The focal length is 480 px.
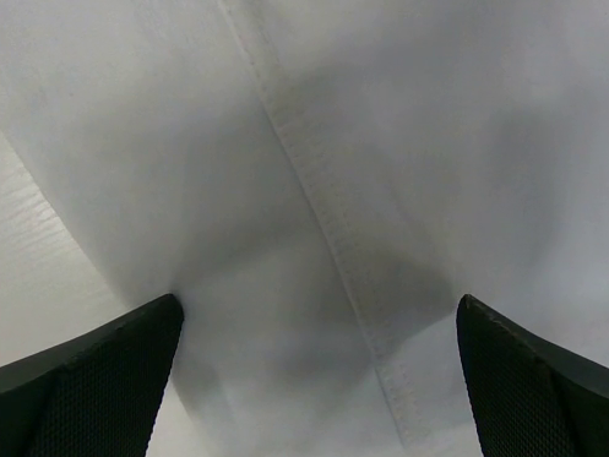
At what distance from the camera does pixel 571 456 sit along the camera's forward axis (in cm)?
7.1

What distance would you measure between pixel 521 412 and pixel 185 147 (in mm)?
108

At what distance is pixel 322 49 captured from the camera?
13.1 centimetres

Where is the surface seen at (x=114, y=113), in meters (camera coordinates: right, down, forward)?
(-0.052, -0.032, 0.137)

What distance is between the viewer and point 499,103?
13.6 cm

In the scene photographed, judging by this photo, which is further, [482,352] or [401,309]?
[401,309]

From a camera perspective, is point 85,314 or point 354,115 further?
point 85,314

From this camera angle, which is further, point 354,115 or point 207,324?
point 207,324

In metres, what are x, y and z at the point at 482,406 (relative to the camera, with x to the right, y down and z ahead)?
(0.045, 0.044, 0.116)

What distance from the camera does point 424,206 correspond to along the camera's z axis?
0.146 m

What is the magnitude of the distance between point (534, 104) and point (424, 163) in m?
0.036

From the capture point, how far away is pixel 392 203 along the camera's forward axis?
146 mm

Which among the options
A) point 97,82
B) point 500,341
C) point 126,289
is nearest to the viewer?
point 500,341

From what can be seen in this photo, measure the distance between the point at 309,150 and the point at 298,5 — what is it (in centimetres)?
3.8

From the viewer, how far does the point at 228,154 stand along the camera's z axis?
14.1 cm

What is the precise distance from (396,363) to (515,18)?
11.3 cm

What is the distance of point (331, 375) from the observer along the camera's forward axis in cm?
16.6

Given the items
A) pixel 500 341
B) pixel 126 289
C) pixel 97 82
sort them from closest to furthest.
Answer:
pixel 500 341, pixel 97 82, pixel 126 289

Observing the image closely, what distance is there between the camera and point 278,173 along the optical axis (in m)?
0.142

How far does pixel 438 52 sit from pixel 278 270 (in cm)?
7.9

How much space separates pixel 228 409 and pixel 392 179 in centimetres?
10.0

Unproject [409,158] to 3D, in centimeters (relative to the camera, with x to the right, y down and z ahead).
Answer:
(3.1, -2.1, 14.1)

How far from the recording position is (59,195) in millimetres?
144
